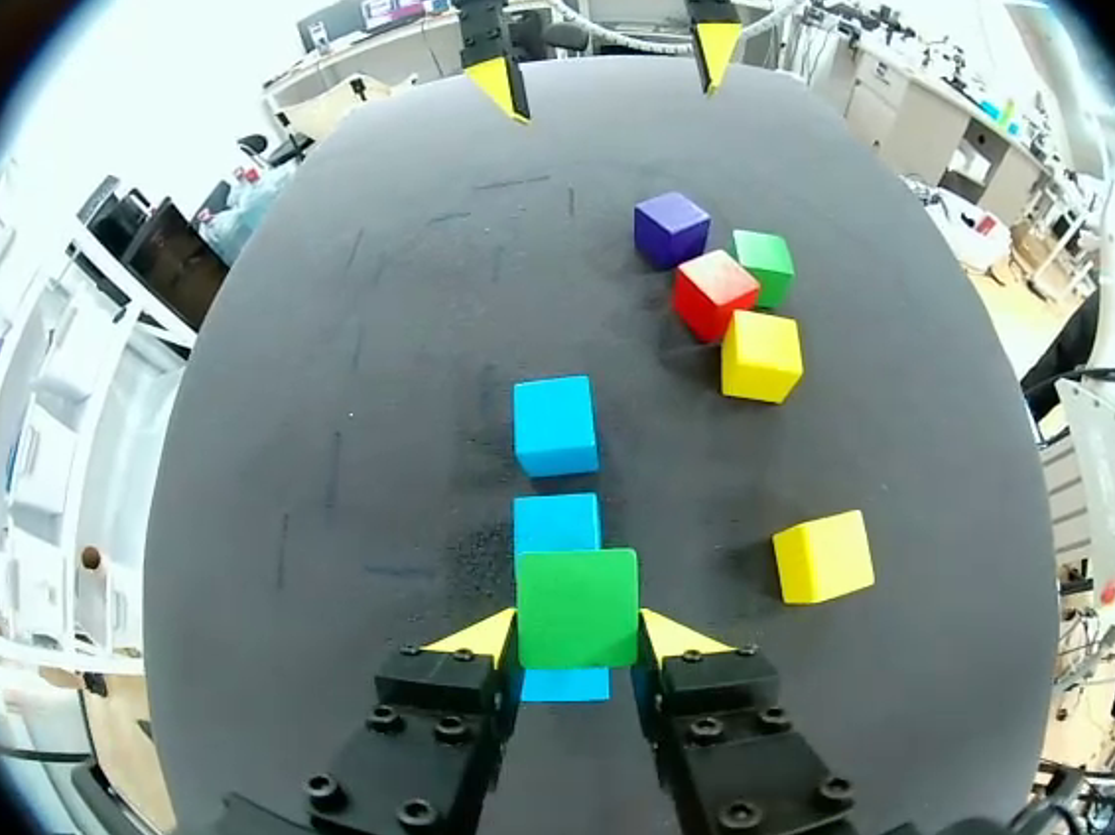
Input: Someone wants to drag the yellow cube at (822, 556) to the blue cube at (554, 434). Do they drag it right or left in the picture?
Output: left
Input: Reply with right or left: which side of the green cube at (578, 595) is the yellow cube at (822, 556) on in the image?
Output: right
Input: To be at the blue cube at (554, 434), must the green cube at (578, 595) go farther from the camera or closer to it?
Output: farther
Input: Using the blue cube at (554, 434) as the origin, is the green cube at (578, 595) up or down along the image's vertical axis?
Output: down
